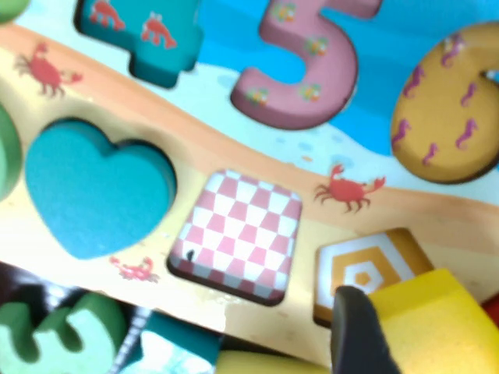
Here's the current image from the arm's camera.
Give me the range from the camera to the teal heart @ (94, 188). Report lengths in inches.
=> ~4.0 in
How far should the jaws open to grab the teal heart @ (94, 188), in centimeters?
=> ~2.9 cm
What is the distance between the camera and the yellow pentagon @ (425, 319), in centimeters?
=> ~9.6 cm
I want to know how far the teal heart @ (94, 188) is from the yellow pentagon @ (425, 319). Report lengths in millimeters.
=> ~74 mm
